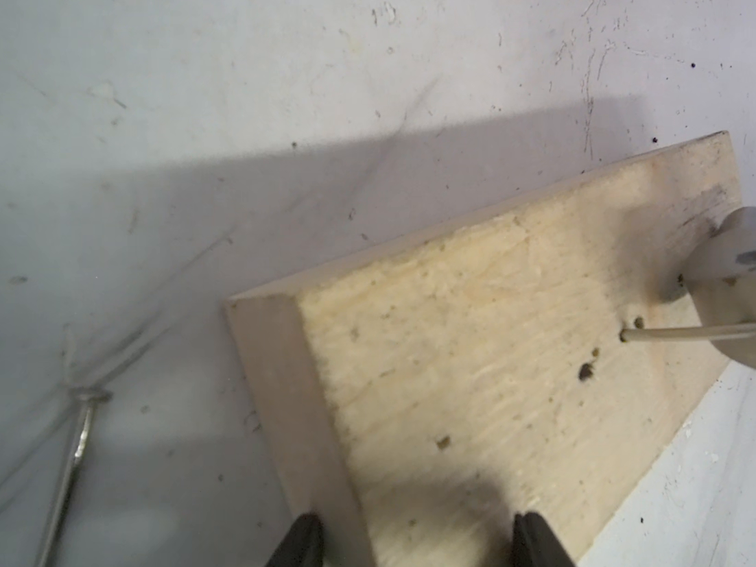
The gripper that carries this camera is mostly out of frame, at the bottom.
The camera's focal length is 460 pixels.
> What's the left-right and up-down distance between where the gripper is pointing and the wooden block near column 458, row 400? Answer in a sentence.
Centering the claw on the wooden block near column 458, row 400 means moving it 7 millimeters right and 27 millimeters up.
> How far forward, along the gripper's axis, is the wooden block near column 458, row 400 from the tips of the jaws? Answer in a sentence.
The wooden block near column 458, row 400 lies ahead of the gripper tips, along the gripper axis, by 9 millimeters.
